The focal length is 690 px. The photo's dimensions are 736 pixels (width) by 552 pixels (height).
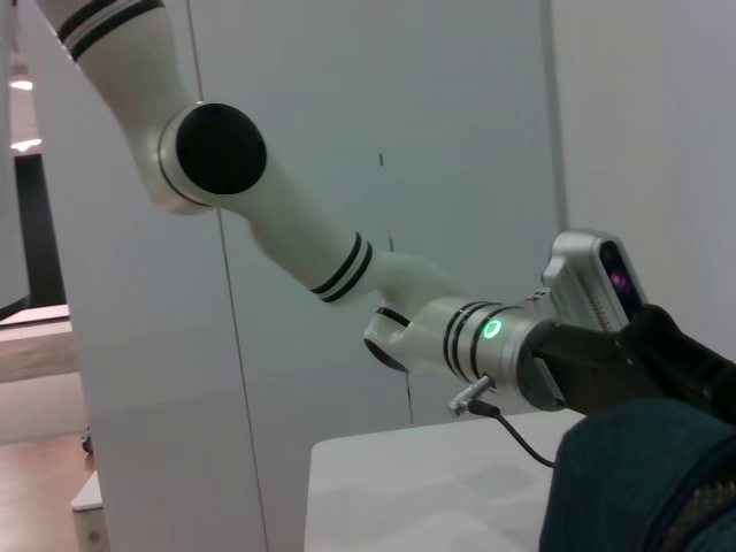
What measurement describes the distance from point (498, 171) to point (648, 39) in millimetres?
487

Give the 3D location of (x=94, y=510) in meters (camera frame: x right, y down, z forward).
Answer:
(-0.826, 0.681, 2.066)

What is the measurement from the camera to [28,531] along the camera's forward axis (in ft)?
8.215

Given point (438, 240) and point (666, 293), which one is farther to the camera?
point (438, 240)

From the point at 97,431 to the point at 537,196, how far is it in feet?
3.722

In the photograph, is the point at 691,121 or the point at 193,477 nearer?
the point at 691,121

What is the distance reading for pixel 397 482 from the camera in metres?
0.648

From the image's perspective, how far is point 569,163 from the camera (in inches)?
55.48

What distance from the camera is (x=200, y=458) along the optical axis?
1.627 meters

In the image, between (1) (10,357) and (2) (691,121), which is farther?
(1) (10,357)

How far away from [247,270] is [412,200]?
400 millimetres

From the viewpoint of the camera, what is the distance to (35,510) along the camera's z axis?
2.672 metres

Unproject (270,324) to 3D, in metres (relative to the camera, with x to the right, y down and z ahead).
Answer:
(-0.238, 0.106, 1.577)

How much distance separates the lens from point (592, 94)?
1251 mm

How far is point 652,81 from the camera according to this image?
103.2 centimetres

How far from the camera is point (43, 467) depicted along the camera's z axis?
10.188 ft

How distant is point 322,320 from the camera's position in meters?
1.565

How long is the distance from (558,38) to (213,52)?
28.13 inches

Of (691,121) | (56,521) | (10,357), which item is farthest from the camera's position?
(10,357)

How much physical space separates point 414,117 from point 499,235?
1.015ft

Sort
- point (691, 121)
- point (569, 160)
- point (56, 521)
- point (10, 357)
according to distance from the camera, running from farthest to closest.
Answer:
point (10, 357) → point (56, 521) → point (569, 160) → point (691, 121)

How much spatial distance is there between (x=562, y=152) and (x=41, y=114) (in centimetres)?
112.1

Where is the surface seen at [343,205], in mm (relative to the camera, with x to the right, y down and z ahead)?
(-71, -159, 1514)
